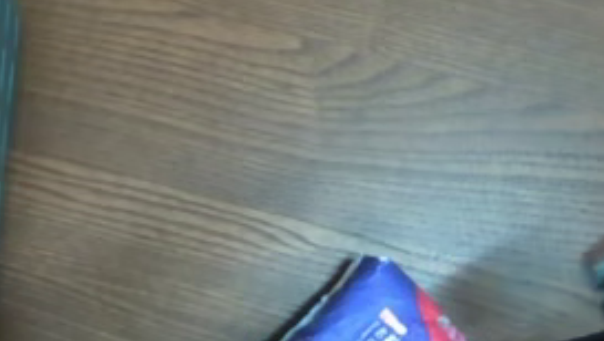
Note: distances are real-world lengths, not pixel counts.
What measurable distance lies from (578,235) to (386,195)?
130 millimetres

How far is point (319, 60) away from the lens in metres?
0.496

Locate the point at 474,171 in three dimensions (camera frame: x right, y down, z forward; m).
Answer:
(0.116, 0.000, 0.484)

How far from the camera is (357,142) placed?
1.591 ft

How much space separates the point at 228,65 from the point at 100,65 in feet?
0.287

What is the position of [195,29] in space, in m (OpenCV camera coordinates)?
(-0.074, -0.099, 0.497)

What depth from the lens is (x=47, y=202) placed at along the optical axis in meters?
0.470

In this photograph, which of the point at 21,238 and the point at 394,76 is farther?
the point at 394,76

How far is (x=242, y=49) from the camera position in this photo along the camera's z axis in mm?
495

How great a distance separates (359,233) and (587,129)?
0.175 metres

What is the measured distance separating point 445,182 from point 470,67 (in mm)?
85

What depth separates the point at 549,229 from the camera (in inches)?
18.82

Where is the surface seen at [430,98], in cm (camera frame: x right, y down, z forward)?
(8.9, -5.0, 49.3)

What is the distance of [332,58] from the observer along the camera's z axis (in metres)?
0.496

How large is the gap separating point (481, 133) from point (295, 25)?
14.9 centimetres

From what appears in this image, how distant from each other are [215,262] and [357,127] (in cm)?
12.8

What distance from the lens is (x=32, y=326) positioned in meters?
0.455

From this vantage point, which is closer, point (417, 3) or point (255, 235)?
point (255, 235)

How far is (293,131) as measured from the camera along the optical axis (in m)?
0.485

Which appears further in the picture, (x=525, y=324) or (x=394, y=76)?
(x=394, y=76)

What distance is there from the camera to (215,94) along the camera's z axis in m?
0.488
